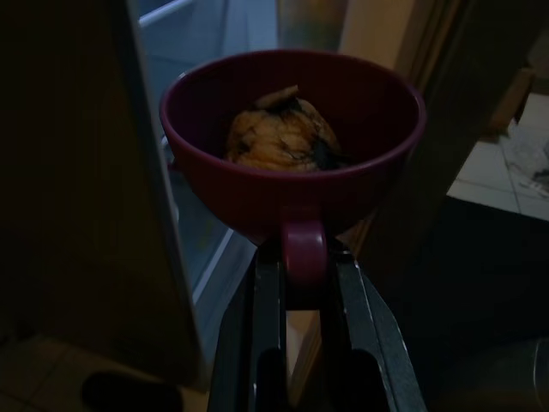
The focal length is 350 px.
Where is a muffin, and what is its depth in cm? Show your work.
Pixel: (283, 136)
Edges: (230, 128), (331, 128)
Span in the image = 331 - 230 = 101 px
Real span ≈ 4.3 cm
Distance from the camera = focal length · real span / span in the image = 350 · 4.3 / 101 = 14.9 cm
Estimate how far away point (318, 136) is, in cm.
15.0
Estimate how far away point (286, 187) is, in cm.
9.0
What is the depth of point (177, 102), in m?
0.13
